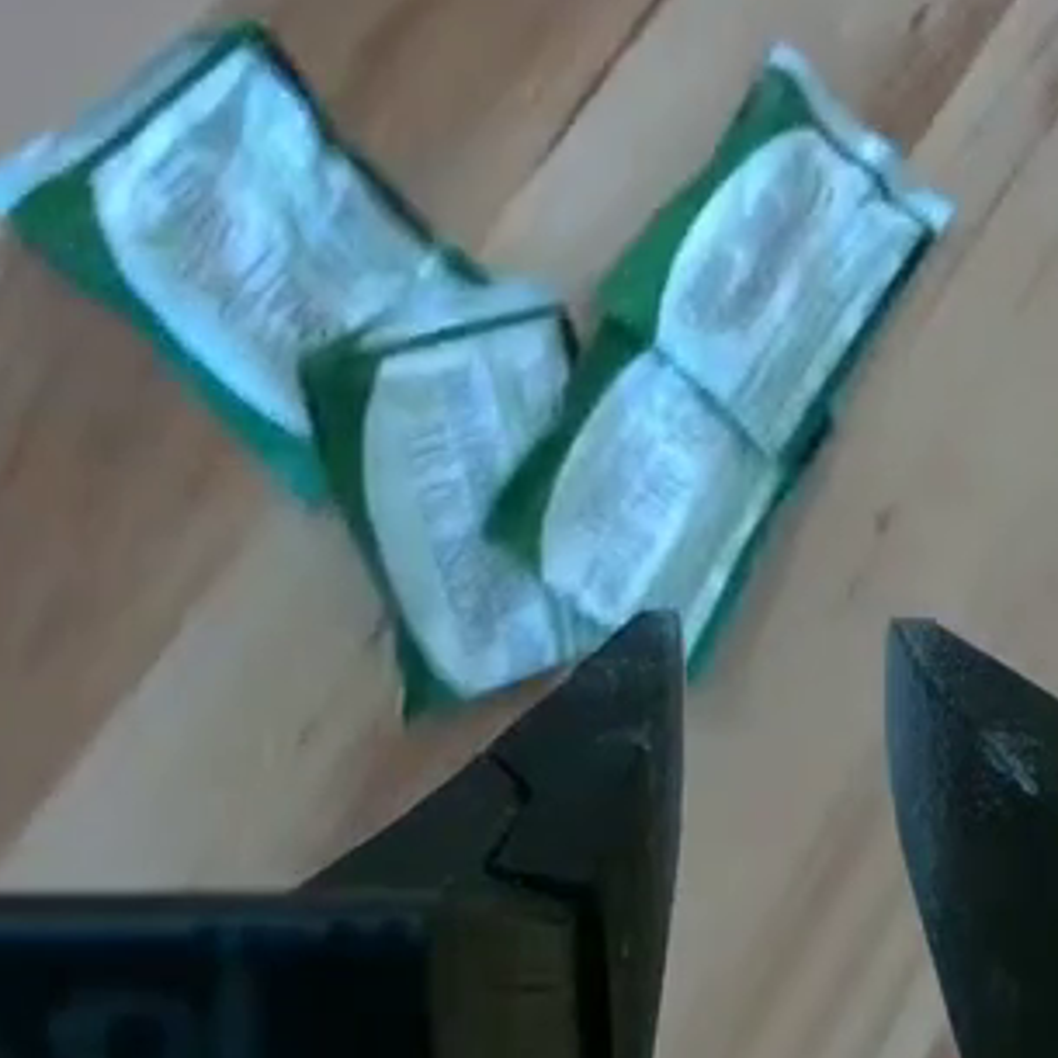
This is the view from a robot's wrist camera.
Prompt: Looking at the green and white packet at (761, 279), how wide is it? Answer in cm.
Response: 3.6 centimeters.

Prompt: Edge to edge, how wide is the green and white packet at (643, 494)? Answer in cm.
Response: 3.4 centimeters.

